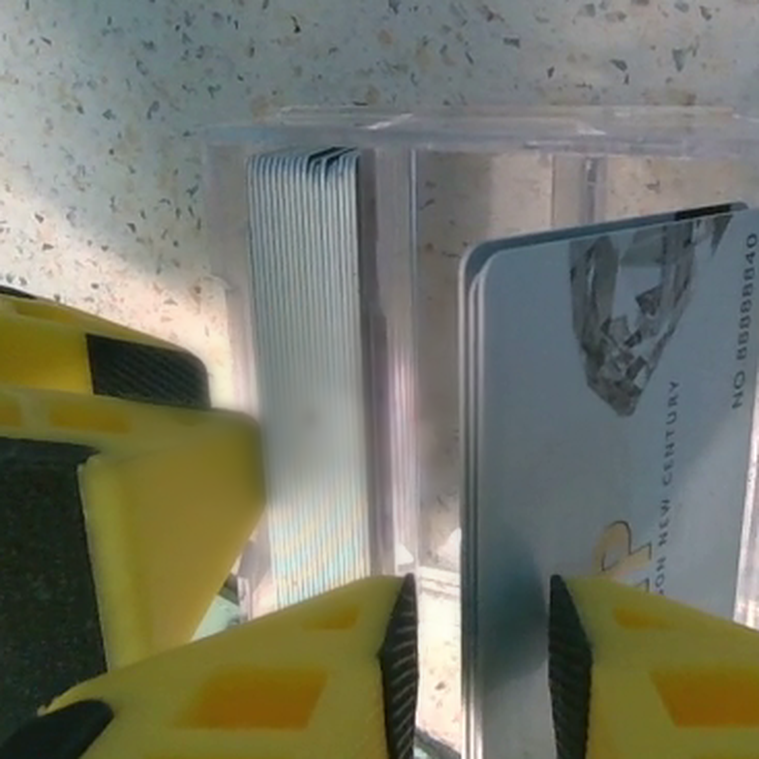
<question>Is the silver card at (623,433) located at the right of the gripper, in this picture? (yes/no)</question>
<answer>yes</answer>
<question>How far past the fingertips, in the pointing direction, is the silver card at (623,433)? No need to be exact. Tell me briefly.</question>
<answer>Roughly 0.02 metres.</answer>
